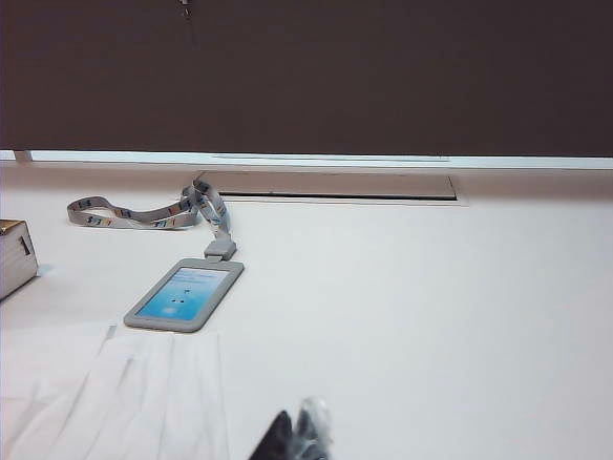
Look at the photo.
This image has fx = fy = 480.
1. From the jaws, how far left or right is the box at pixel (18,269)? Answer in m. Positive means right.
-0.293
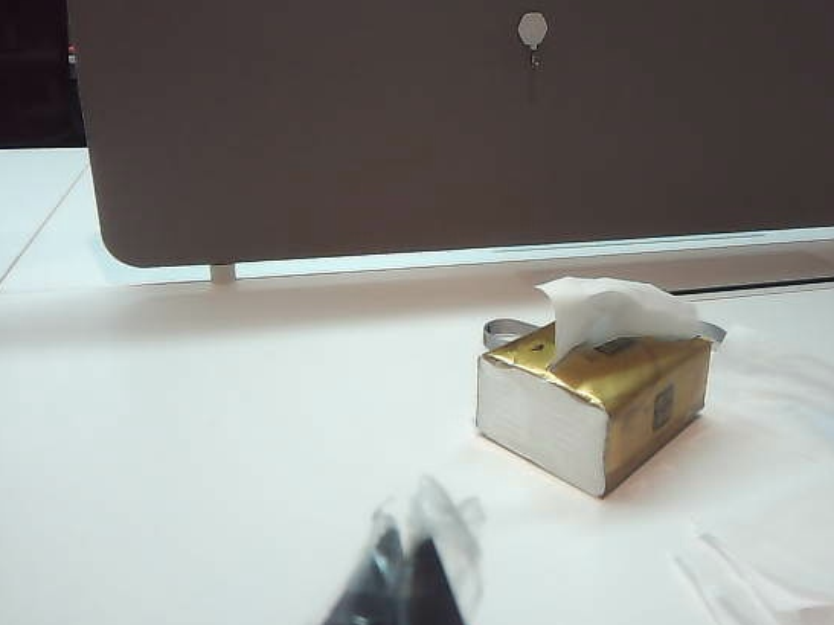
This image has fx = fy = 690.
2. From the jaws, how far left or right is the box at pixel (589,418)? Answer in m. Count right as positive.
0.073
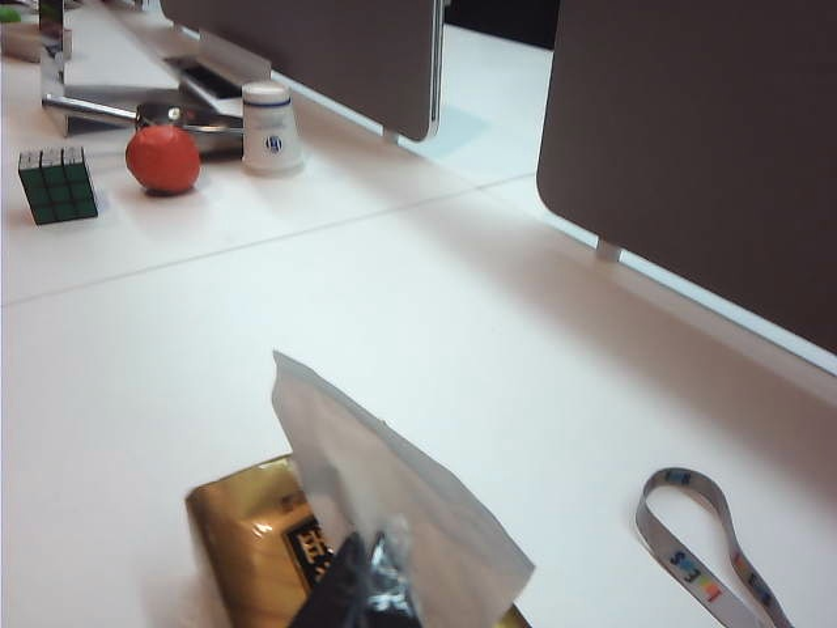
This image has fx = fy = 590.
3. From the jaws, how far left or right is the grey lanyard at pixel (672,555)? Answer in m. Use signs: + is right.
0.133
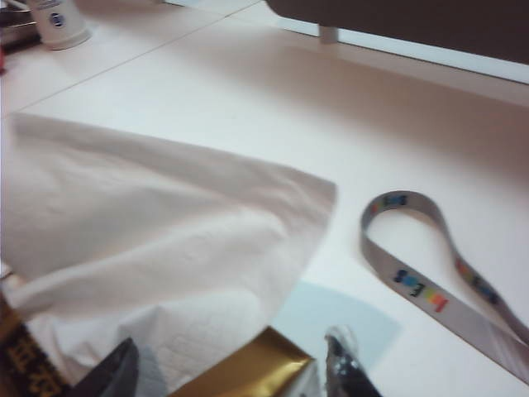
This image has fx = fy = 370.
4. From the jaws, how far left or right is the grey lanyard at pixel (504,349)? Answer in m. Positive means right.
0.113
